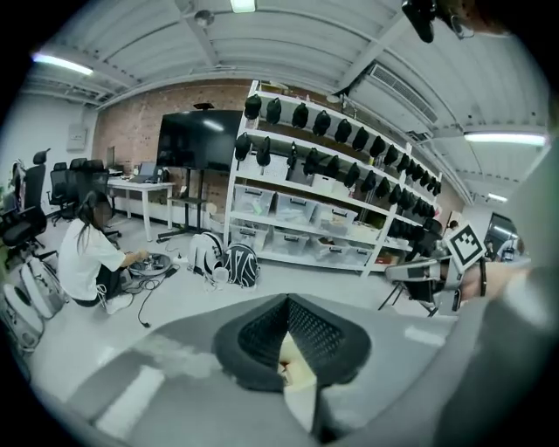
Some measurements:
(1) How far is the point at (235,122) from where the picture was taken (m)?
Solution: 1.16
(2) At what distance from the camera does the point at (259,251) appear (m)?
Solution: 1.51
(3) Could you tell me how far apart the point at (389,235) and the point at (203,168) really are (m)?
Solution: 2.47
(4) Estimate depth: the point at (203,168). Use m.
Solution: 1.32
